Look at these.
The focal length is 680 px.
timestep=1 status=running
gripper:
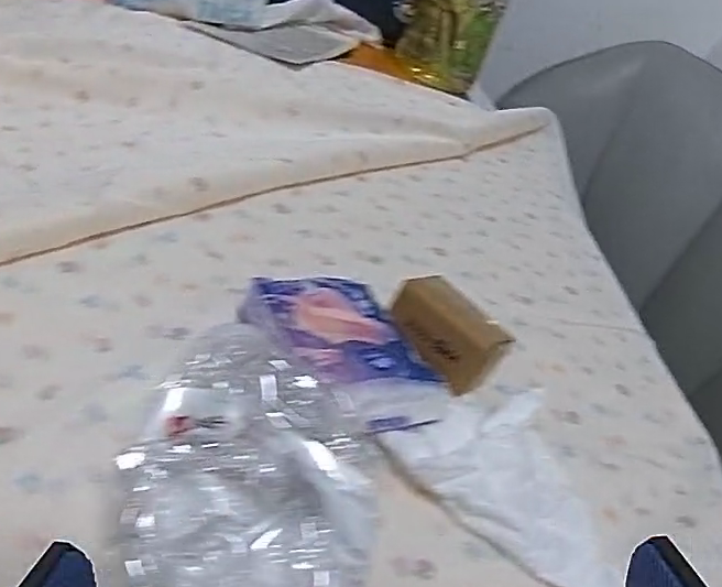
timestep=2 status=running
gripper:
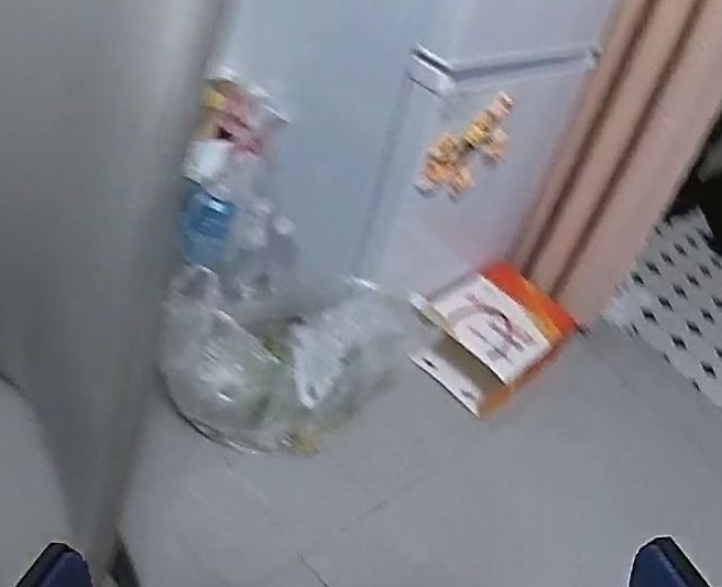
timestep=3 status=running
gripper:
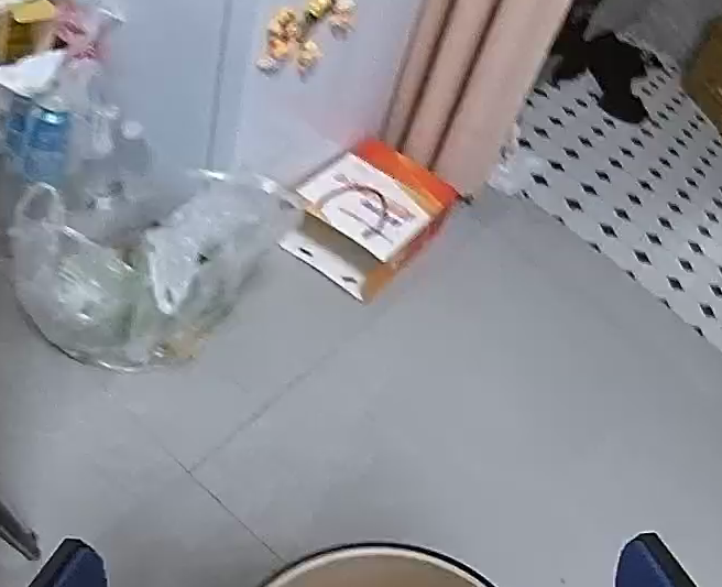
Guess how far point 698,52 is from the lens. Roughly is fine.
It's roughly 230 cm from the lens.

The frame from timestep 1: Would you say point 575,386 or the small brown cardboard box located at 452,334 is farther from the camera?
Point 575,386 is deeper.

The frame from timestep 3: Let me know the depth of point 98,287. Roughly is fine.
I'd say 86 cm.

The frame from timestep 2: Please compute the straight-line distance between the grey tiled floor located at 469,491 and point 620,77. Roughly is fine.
76 cm

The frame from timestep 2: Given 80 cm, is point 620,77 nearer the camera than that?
no

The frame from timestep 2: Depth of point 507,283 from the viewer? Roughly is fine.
The depth is 131 cm.

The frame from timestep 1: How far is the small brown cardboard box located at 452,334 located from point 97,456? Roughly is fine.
Approximately 14 cm.

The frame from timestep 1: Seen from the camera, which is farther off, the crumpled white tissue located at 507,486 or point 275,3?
It's point 275,3.

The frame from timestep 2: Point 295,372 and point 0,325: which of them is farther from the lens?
Point 295,372 is more distant.

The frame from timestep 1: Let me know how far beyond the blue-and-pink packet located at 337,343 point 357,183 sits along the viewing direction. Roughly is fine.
Just about 17 cm.

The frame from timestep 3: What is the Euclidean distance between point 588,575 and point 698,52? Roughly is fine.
About 219 cm, straight-line.

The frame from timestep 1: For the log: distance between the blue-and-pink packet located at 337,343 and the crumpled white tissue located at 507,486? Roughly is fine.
Straight line: 8 cm.

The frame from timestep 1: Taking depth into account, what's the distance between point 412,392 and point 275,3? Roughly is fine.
I'd say 54 cm.

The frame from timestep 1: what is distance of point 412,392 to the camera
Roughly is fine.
Roughly 24 cm.

